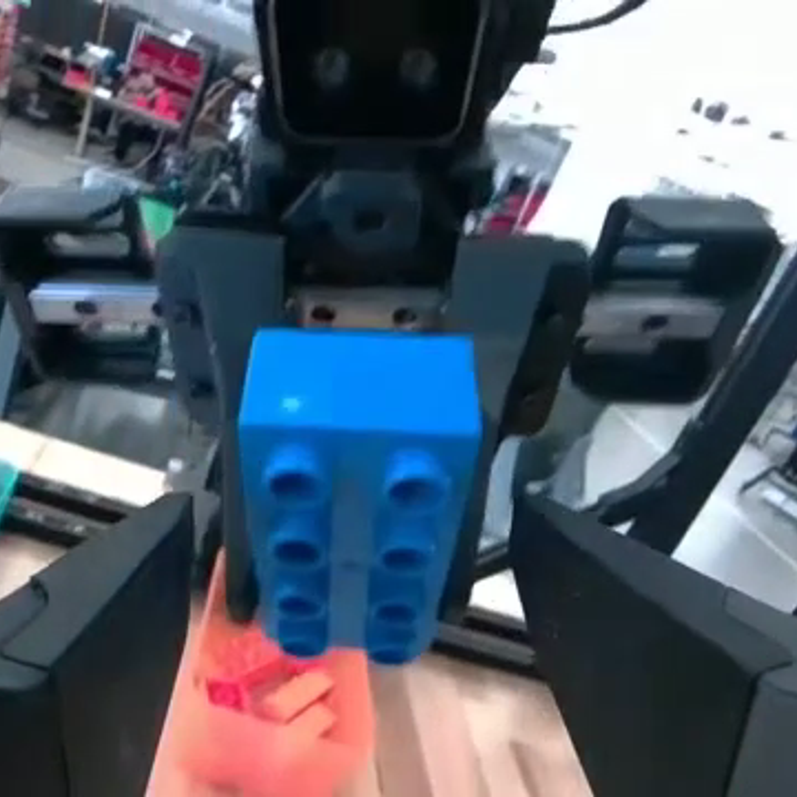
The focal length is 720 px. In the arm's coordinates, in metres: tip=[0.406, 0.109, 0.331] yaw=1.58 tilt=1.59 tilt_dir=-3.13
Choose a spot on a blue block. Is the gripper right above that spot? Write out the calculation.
Blue block: pixel (357, 492)
Where the gripper would land: (367, 529)
Error right in the image ≈ -0.004 m
Error up in the image ≈ -0.004 m
Image right, in the arm's axes = (cos(yaw), sin(yaw)) = (cos(1.58), sin(1.58)) = (-0.009, 1.000)
Image up, in the arm's axes = (-sin(yaw), cos(yaw)) = (-1.000, -0.009)
Move = error right × image right + error up × image up = -0.004 × (-0.009, 1.000) + (-0.004) × (-1.000, -0.009) = (0.004, -0.004) m
Target = tip + move = (0.406, 0.109) + (0.004, -0.004) = (0.410, 0.105) m
Length of the move = √(0.004² + (-0.004)²) = 0.006 m
Lined up (within 0.02 m)? 0.006 < 0.02, so yes
